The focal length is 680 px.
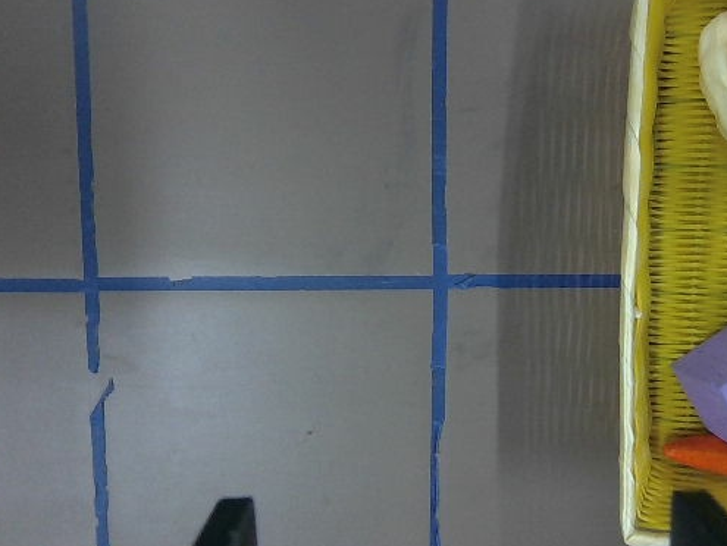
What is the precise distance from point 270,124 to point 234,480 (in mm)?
259

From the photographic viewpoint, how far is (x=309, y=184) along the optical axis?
477mm

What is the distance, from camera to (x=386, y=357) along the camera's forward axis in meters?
0.490

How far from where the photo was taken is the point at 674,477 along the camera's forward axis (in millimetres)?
463

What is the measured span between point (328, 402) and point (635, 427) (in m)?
0.211

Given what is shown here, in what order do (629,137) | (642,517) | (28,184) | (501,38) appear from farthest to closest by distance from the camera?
(28,184) > (501,38) > (642,517) > (629,137)

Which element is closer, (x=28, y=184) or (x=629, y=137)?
(x=629, y=137)

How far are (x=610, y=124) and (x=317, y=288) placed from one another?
234 mm

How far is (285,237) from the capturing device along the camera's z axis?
0.483 m

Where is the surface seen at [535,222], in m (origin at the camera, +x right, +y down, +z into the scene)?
(0.121, -0.036, 0.473)

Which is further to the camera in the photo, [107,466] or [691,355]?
[107,466]

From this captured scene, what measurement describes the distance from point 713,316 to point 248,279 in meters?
0.329

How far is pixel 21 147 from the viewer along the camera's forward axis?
0.484 metres

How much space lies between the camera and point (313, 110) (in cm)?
47.0

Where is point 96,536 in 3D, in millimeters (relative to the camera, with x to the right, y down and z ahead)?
(-197, 195, 520)

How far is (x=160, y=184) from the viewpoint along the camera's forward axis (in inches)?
18.99

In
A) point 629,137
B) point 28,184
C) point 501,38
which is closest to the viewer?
point 629,137

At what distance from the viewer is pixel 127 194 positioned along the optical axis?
0.485 m

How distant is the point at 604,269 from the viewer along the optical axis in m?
0.475

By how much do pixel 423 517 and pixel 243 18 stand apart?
14.84 inches

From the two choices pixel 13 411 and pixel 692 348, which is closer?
pixel 692 348

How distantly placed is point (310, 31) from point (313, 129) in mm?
66

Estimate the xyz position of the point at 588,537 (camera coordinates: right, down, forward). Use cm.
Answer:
(16.8, 19.8, 50.1)
